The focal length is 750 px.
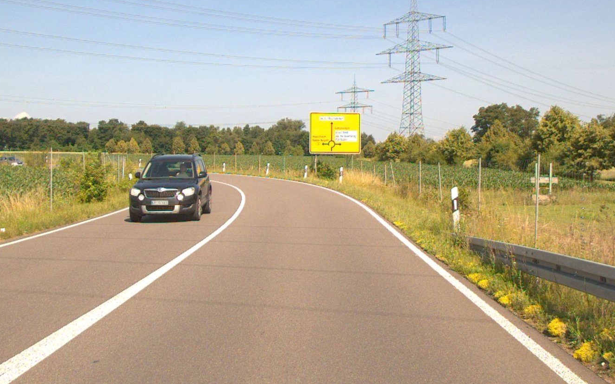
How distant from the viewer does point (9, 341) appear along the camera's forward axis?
6.22m

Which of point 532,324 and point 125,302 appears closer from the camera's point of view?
point 532,324

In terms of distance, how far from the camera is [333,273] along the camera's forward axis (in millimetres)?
10125

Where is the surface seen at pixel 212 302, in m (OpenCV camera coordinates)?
(-1.02, 1.12, 7.98)

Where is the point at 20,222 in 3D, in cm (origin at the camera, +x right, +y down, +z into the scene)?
(-645, 65, 1669)

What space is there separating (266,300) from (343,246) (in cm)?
503

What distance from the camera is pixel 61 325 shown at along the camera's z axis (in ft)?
22.6

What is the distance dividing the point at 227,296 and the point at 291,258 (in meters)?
3.37

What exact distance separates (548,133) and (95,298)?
77.2 metres

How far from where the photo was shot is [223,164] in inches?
2711

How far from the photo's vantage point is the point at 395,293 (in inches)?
342

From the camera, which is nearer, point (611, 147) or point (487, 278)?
point (487, 278)

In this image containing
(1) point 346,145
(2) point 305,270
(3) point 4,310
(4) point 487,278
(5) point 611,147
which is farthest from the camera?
(5) point 611,147

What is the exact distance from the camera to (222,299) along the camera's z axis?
26.9 ft

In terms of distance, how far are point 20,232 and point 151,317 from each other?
374 inches

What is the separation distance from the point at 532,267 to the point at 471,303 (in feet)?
3.63

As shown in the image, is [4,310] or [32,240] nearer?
[4,310]

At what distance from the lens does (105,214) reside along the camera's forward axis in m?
21.6

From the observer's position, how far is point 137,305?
781cm

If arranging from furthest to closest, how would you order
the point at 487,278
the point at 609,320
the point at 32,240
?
the point at 32,240
the point at 487,278
the point at 609,320

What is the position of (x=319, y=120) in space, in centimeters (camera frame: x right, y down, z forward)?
(81, -451, 4955)

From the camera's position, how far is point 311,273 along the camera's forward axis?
10.1 meters

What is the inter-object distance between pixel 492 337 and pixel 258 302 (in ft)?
8.31
